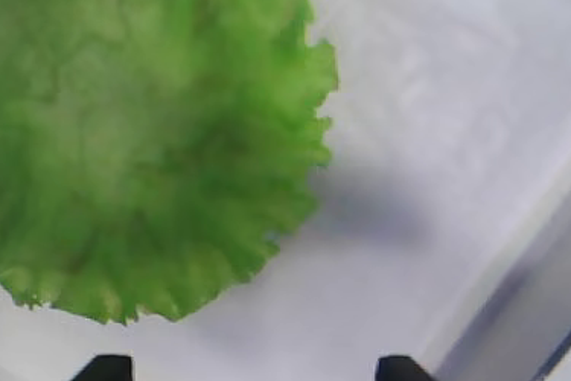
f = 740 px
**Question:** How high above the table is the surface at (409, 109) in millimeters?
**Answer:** It's 0 mm up.

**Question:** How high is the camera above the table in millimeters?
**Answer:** It's 189 mm up.

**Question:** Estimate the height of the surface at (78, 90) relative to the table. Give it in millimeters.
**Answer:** Its height is 19 mm.

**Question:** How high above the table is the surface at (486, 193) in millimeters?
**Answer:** Its height is 0 mm.

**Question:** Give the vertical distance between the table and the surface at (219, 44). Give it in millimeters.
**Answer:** It's 20 mm up.

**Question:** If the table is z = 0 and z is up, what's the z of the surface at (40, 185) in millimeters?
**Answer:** It's 20 mm up.

